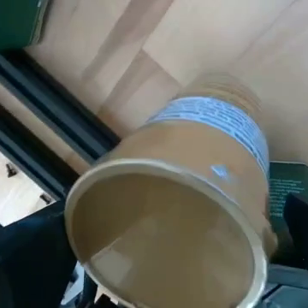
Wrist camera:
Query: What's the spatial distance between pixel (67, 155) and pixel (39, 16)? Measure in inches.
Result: about 4in
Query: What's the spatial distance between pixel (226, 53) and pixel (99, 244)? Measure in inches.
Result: about 5in
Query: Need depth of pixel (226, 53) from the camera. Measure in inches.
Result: about 6in
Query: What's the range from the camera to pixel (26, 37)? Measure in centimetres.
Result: about 18cm
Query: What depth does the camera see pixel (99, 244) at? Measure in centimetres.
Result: about 9cm
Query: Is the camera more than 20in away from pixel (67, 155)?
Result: nope
